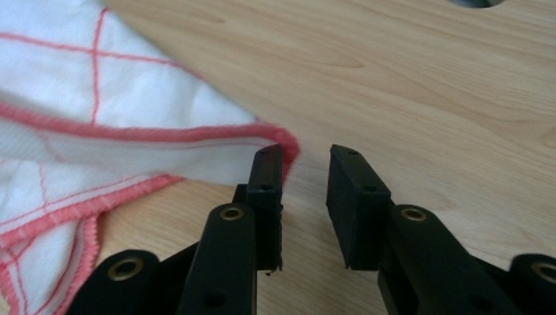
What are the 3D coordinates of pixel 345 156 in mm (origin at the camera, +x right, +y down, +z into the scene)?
(22, 0, 94)

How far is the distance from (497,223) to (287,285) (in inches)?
3.86

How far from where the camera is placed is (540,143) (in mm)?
143

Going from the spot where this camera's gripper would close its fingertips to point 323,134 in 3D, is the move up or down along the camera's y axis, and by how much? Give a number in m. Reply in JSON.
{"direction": "up", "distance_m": 0.019}

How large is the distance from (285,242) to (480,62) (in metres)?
0.155

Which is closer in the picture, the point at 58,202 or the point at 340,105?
the point at 58,202

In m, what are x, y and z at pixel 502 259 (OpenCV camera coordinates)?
(0.096, 0.044, 0.121)

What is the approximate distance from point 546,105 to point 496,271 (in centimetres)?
14.3

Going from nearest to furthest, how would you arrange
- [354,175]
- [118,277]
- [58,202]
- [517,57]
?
1. [118,277]
2. [354,175]
3. [58,202]
4. [517,57]

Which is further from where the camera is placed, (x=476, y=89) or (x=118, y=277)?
(x=476, y=89)

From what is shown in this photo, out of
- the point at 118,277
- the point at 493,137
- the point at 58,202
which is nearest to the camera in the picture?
the point at 118,277

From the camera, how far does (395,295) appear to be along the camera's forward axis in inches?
2.63

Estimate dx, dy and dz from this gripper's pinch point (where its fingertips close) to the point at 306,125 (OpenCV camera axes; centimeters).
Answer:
(0.7, -2.4, 4.2)

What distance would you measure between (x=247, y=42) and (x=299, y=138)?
0.258 ft

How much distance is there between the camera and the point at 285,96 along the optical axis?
164 mm

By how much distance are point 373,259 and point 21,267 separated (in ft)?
0.484

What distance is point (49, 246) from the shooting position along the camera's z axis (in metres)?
0.127

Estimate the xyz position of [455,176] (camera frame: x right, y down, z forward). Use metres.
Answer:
(0.087, 0.009, 0.138)

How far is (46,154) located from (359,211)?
13.9 cm

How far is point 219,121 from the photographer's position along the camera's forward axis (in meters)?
0.142

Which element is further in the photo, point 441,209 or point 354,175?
point 441,209

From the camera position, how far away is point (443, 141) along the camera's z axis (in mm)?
147

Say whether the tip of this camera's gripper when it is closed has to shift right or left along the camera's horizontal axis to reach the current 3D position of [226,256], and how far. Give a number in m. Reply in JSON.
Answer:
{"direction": "left", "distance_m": 0.019}

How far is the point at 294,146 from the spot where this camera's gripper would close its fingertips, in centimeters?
3.8

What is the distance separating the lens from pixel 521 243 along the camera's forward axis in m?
0.123

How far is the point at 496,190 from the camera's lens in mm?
134

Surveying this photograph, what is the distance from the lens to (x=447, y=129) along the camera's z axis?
0.150m
